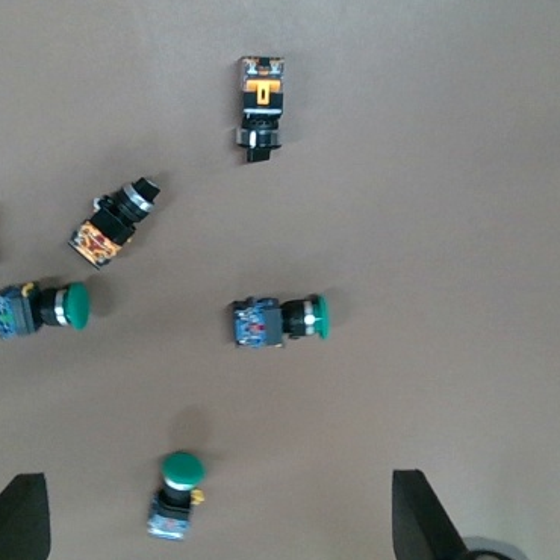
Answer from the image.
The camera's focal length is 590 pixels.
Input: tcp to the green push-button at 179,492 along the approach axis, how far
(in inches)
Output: 13.5
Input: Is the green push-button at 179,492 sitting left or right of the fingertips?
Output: left
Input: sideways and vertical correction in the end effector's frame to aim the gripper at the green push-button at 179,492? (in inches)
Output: left by 2.3, then down by 7.2
